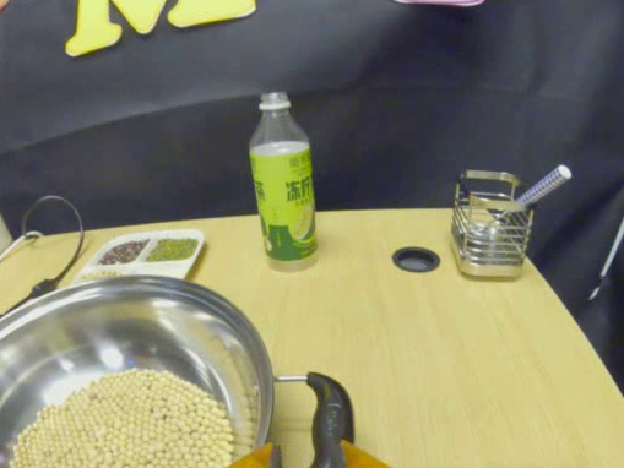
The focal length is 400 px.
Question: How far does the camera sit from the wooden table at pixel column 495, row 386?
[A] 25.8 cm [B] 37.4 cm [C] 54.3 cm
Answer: A

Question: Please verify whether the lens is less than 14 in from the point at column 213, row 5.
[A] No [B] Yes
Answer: A

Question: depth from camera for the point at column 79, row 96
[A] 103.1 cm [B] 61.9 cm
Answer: B

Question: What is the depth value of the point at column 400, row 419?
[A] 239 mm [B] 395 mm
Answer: A

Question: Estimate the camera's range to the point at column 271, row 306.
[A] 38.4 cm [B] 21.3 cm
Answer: A

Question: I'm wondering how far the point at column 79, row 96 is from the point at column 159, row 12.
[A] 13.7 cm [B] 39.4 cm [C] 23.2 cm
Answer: C

